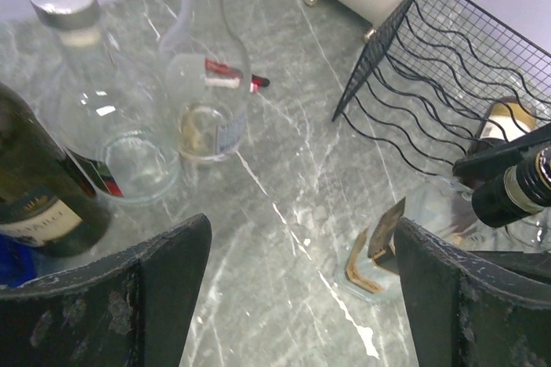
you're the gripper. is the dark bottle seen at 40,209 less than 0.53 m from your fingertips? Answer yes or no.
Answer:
Yes.
